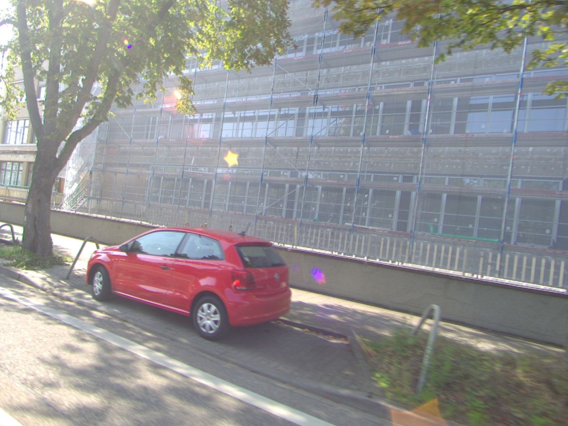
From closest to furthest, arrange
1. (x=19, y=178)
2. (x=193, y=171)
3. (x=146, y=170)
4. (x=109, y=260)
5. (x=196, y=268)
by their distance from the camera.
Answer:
(x=196, y=268) → (x=109, y=260) → (x=193, y=171) → (x=146, y=170) → (x=19, y=178)

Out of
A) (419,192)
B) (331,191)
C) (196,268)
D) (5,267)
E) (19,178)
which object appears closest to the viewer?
(196,268)

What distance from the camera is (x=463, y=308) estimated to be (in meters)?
7.59

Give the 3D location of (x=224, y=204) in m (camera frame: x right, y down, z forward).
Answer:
(-3.34, -0.47, 19.90)

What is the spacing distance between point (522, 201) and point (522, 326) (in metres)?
8.14

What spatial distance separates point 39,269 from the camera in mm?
7299

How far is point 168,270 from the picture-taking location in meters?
5.22

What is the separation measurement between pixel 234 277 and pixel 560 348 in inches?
239

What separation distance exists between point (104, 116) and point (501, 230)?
45.4 feet

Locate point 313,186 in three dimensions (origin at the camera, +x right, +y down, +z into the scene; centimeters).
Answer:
(150, -130, 1859)

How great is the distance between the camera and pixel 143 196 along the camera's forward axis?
83.6ft

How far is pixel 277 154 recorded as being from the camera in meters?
20.5

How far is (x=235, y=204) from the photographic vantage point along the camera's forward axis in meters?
19.5

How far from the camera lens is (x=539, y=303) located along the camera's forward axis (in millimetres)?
7058

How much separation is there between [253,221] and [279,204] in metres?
3.14

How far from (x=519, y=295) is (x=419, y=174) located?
28.8 feet

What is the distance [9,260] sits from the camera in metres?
7.58

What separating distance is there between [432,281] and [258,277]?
4.59 meters

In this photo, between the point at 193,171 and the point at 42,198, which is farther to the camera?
the point at 193,171

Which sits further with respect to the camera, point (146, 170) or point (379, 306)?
point (146, 170)

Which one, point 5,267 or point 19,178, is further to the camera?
point 19,178

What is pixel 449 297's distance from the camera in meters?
7.72

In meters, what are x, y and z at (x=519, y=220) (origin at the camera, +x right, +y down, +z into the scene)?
(8.52, 0.29, 13.70)
